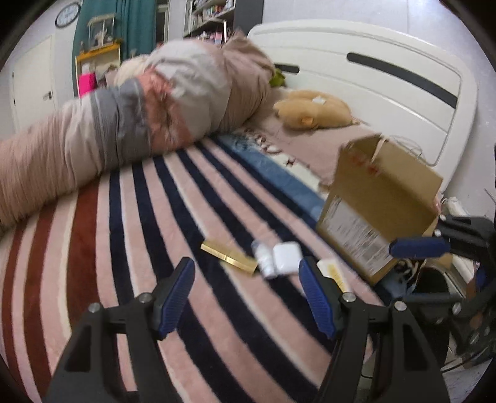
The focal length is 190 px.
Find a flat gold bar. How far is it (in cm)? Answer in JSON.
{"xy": [229, 257], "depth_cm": 26.3}
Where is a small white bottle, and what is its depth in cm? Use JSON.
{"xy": [265, 259], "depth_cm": 26.3}
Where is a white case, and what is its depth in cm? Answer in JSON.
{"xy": [288, 257], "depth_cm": 27.0}
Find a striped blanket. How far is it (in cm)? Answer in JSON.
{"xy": [130, 223], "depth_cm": 31.2}
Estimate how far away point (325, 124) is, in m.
0.51
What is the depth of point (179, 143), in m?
0.51
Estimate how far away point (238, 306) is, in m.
0.22
